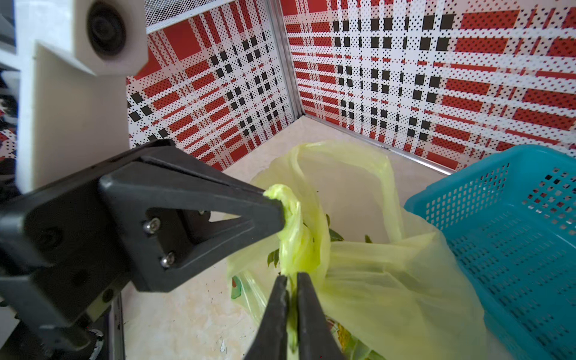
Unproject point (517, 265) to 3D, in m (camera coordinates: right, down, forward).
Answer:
(0.360, 0.131, 0.318)

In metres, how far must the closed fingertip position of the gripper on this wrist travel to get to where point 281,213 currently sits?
0.035

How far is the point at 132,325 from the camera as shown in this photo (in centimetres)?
40.8

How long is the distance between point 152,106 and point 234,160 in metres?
0.306

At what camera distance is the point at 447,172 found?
495 millimetres

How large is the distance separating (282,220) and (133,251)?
7.8cm

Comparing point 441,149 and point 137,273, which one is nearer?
point 137,273

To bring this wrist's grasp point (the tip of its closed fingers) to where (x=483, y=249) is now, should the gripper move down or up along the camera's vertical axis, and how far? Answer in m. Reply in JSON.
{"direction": "down", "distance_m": 0.064}

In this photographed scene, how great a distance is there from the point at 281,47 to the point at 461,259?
0.713m

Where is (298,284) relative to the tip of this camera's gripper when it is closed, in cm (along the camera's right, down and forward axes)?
(0.3, -1.2, -1.7)

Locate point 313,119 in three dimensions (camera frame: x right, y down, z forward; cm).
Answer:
(9.7, -21.9, 82.1)

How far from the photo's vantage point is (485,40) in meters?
0.332

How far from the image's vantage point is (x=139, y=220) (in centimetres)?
9.5

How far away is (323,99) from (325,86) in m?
0.051

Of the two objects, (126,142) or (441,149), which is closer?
(126,142)

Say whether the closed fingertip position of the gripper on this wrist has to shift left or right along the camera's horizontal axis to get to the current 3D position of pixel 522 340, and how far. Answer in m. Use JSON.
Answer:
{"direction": "right", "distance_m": 0.226}

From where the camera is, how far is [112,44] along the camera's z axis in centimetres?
8.3

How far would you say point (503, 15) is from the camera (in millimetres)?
302

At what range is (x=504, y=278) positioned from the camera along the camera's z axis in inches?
12.27

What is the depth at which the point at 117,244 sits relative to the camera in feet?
0.333

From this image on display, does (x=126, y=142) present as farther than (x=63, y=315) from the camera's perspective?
Yes

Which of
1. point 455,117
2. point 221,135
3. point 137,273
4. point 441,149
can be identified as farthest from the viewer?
point 221,135

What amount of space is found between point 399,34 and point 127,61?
1.654 feet

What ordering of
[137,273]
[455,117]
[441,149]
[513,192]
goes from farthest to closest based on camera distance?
[441,149], [455,117], [513,192], [137,273]

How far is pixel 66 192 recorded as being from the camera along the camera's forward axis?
0.253ft

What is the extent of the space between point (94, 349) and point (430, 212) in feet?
2.106

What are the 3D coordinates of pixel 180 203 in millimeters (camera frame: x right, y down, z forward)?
(-51, 11, 94)
